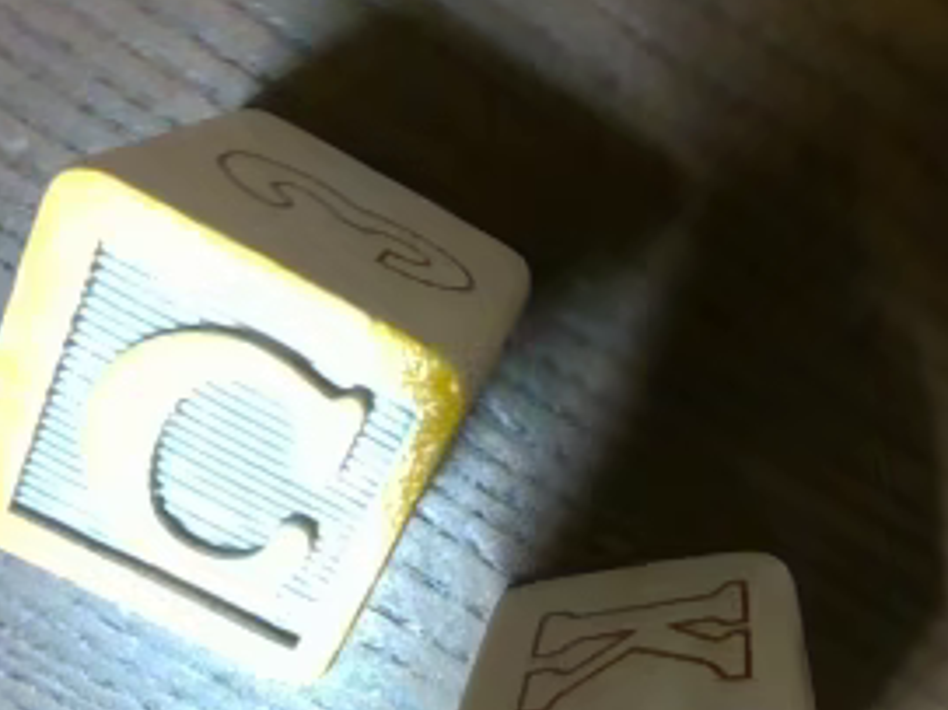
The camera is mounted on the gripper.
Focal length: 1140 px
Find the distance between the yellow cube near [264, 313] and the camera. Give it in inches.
2.9 in, roughly.
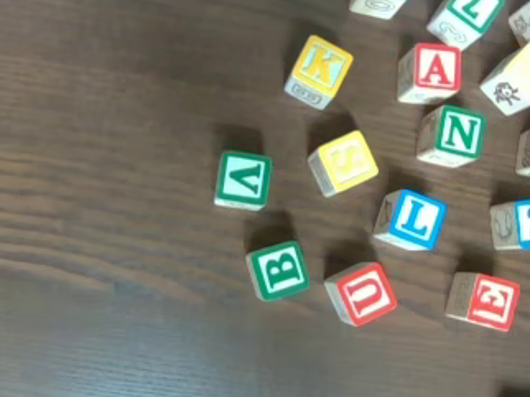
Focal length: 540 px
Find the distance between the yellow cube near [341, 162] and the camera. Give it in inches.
12.8 in, roughly.
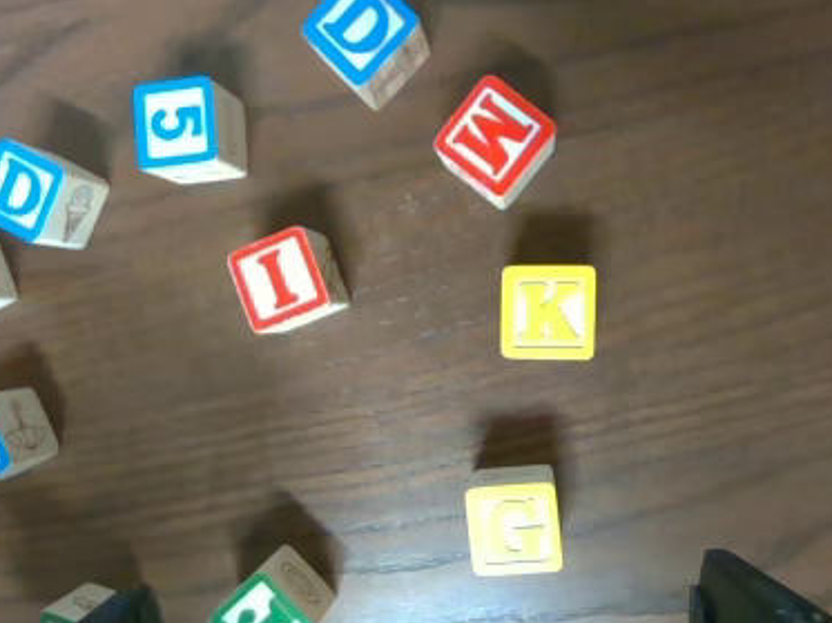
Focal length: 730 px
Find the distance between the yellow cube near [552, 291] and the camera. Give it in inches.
9.3 in, roughly.
